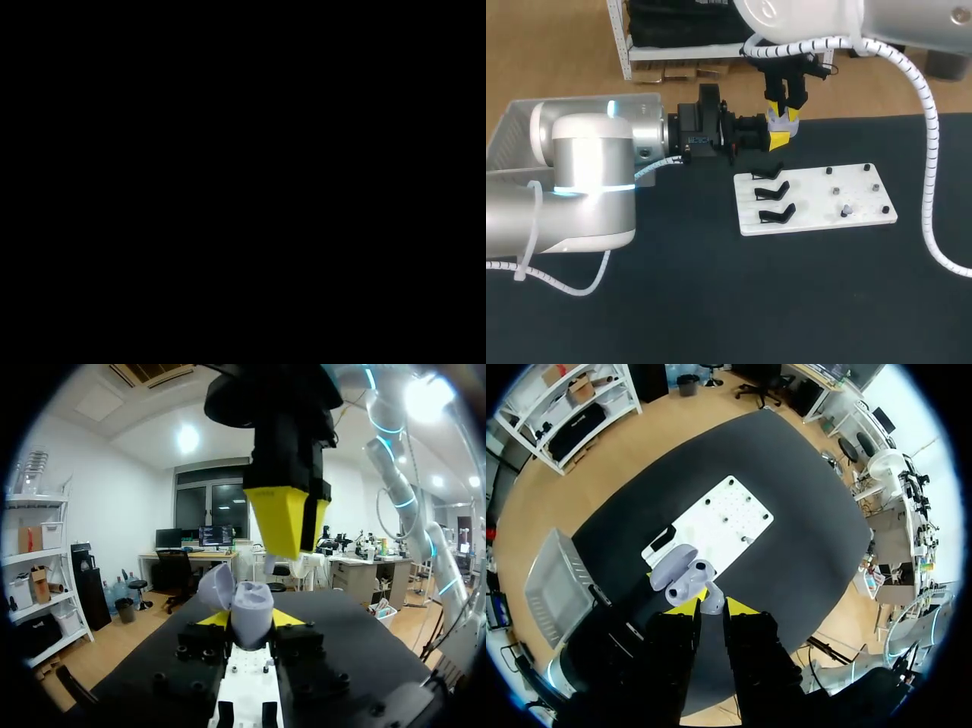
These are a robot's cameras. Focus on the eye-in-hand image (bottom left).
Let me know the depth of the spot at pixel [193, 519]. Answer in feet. 10.3
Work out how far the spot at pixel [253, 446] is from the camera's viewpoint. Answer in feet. 7.7
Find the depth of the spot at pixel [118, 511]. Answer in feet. 5.8
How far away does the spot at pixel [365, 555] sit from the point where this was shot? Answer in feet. 4.8
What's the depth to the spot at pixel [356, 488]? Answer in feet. 8.0
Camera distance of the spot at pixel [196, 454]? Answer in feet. 8.0
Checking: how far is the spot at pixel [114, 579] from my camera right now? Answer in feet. 5.5
